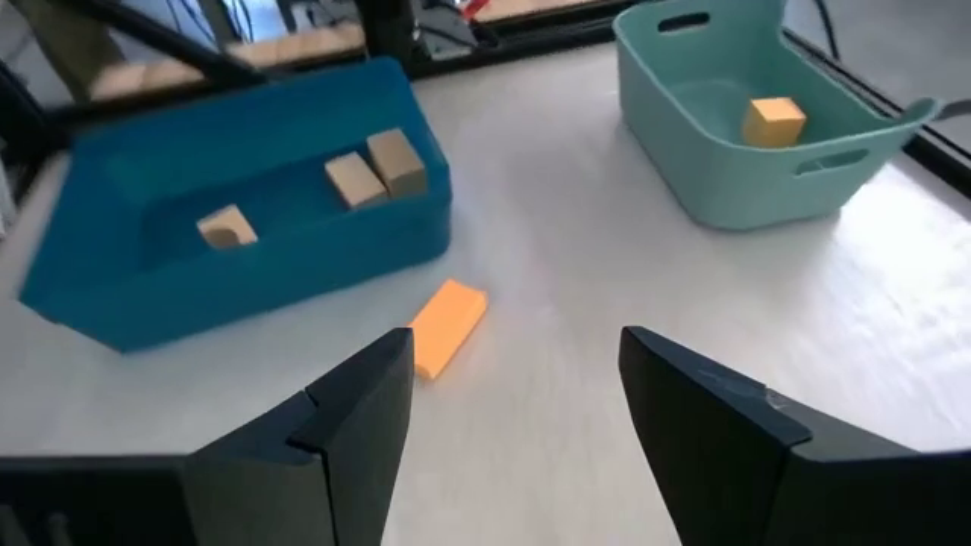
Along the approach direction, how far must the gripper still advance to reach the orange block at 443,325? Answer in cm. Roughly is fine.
The forward offset of the orange block at 443,325 from the gripper's fingertips along the tool axis is 17 centimetres.
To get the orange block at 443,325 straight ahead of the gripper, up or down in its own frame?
To aim directly at the orange block at 443,325, the end effector must shift, in its own frame, down.
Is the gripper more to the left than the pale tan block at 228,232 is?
no
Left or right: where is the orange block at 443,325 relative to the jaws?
The orange block at 443,325 is positioned to the gripper's left.
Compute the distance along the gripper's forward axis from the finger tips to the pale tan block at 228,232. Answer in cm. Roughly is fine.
Along where the gripper points, the separation between its tips and the pale tan block at 228,232 is 23 centimetres.
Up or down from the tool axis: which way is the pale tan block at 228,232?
To aim directly at the pale tan block at 228,232, the end effector must shift, in its own frame, down.
